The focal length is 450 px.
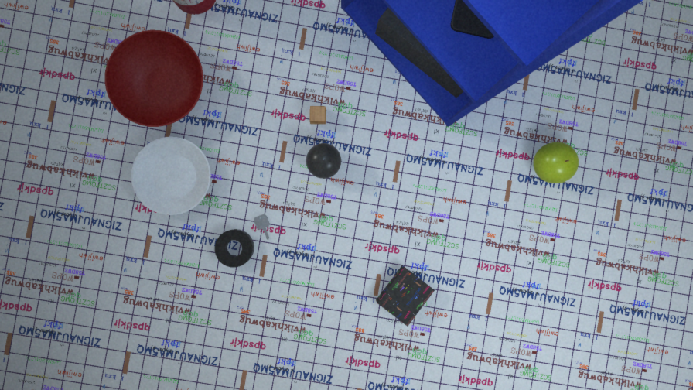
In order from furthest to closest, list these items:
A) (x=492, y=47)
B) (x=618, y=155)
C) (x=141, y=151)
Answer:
(x=618, y=155)
(x=141, y=151)
(x=492, y=47)

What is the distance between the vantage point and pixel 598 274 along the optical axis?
893 mm

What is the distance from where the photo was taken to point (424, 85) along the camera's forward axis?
877 mm

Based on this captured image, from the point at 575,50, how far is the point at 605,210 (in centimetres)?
32.6

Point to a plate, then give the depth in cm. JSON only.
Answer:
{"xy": [171, 176], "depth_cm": 86.4}

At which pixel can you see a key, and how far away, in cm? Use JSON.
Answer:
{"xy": [262, 224], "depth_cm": 86.9}

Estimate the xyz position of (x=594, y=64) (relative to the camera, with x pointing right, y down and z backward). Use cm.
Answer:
(49.7, -26.1, -89.9)

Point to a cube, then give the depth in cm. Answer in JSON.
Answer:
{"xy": [318, 114], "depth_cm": 85.0}

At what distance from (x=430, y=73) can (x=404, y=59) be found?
0.060 meters

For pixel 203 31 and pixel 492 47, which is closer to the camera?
pixel 492 47

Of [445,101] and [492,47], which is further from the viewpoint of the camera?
[445,101]

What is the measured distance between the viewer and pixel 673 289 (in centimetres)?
89.7

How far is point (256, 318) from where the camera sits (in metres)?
0.869

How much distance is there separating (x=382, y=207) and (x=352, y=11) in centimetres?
38.8

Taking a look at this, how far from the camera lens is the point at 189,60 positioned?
0.850 m

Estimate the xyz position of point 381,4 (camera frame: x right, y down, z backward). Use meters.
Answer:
(0.069, -0.373, -0.877)

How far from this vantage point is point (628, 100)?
90.0cm

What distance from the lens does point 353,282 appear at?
0.876m

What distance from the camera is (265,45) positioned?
34.57 inches

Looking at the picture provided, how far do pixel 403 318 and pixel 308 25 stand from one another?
23.52 inches
